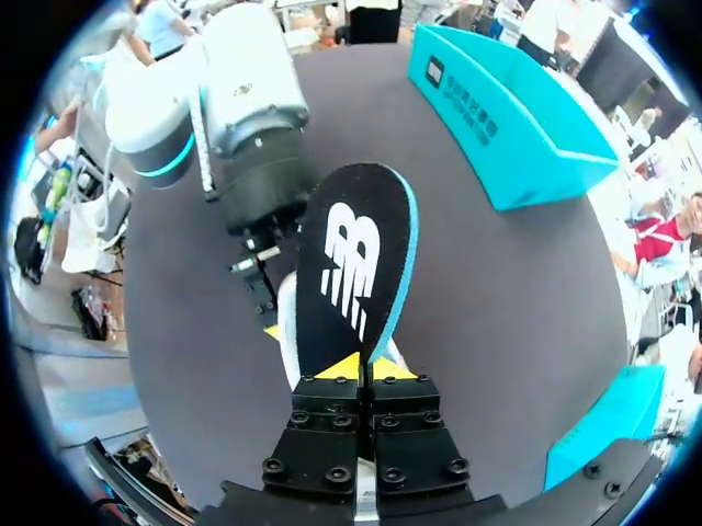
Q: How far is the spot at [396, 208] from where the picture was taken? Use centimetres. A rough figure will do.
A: 10
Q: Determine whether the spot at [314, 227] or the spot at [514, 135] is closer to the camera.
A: spot at [314, 227]
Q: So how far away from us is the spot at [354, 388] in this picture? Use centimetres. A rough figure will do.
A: 8
